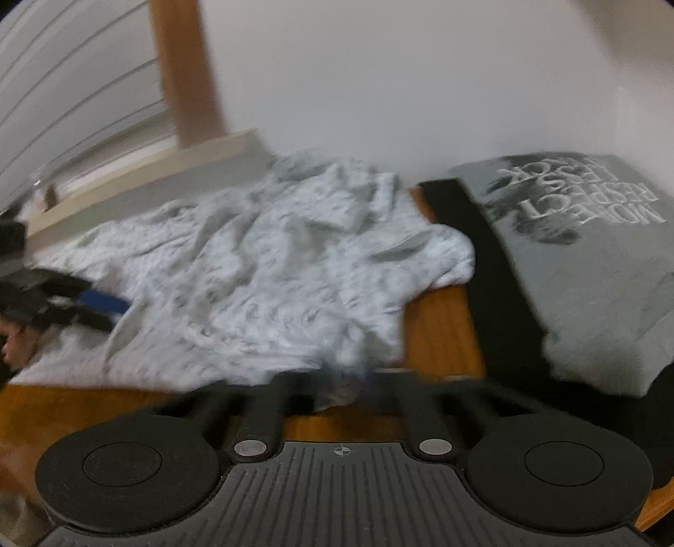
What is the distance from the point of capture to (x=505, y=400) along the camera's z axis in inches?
2.85

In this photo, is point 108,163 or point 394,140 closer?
point 394,140

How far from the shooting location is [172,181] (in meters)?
0.41

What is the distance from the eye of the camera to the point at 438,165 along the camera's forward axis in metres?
0.40

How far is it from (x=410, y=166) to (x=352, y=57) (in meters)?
0.17

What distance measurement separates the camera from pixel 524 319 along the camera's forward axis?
0.588 feet

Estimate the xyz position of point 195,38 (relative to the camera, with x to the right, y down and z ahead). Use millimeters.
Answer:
(-192, -317, 279)

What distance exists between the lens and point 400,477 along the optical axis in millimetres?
48

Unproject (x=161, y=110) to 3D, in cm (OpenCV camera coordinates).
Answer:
(-30.6, -29.0, 40.3)

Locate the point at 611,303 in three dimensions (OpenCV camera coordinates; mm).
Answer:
(171, 13, 148)

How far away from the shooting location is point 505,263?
23.2cm

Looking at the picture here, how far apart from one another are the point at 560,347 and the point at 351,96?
1.186ft

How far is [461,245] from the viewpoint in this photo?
0.799ft

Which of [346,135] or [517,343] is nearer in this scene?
[517,343]

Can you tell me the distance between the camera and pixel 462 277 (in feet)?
0.72

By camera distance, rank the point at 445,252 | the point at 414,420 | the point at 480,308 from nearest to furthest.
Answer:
the point at 414,420 < the point at 480,308 < the point at 445,252

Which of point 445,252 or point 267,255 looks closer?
point 445,252

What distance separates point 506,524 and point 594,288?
0.635 ft

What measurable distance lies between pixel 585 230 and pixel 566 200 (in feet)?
0.21

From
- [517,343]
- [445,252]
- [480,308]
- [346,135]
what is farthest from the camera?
[346,135]

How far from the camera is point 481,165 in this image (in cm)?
37.0

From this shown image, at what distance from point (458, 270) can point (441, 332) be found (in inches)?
2.06

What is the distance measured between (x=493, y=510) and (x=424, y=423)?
0.03 meters
